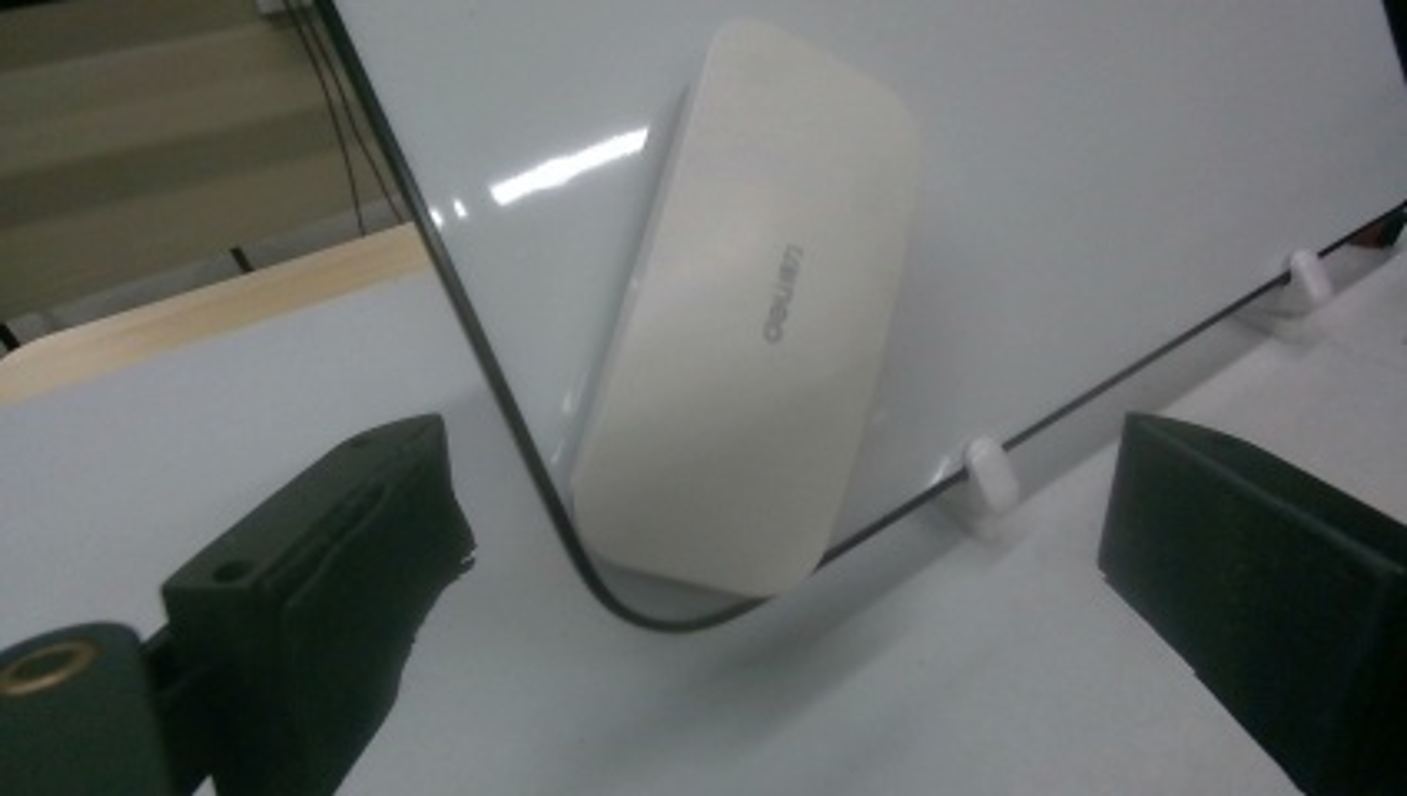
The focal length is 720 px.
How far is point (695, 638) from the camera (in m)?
0.209
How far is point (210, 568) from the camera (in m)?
0.061
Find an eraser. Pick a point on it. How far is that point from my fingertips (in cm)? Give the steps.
Where the fingertips would meet: pixel (765, 446), depth ≈ 11.4 cm
Eraser: pixel (748, 313), depth ≈ 16.4 cm
Forward = object depth − fingertip depth = 16.4 − 11.4 = 5.0 cm
Right of the fingertips ≈ 0.0 cm
Down from the fingertips ≈ -2.7 cm
Total distance = √(forward² + right² + down²) = √(5.0² + 0.0² + (-2.7)²) = 5.7 cm
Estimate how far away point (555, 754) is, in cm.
18.9
